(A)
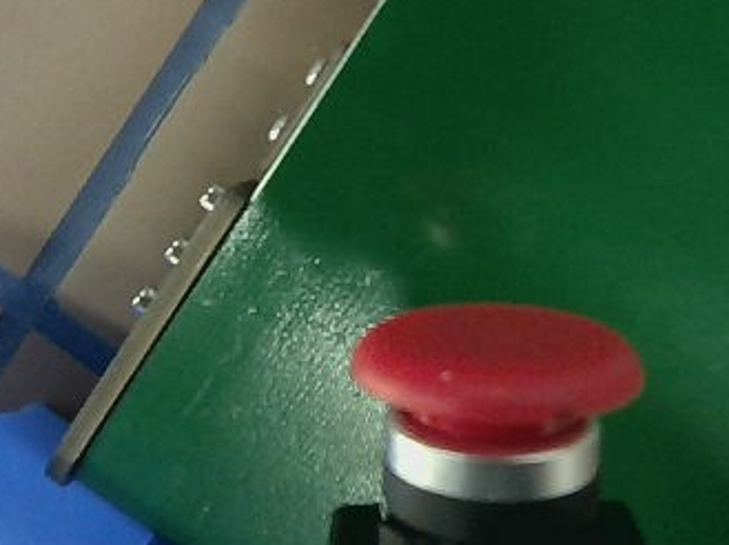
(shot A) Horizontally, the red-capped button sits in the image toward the right.
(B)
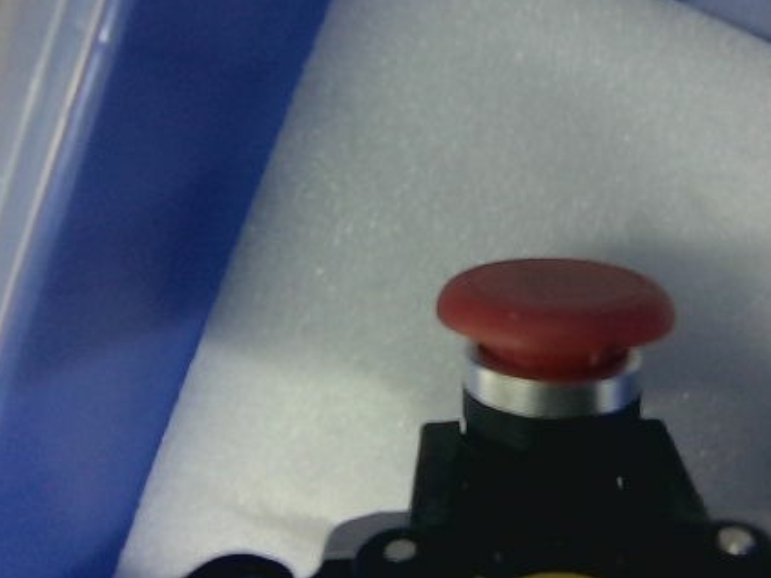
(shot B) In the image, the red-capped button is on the right.
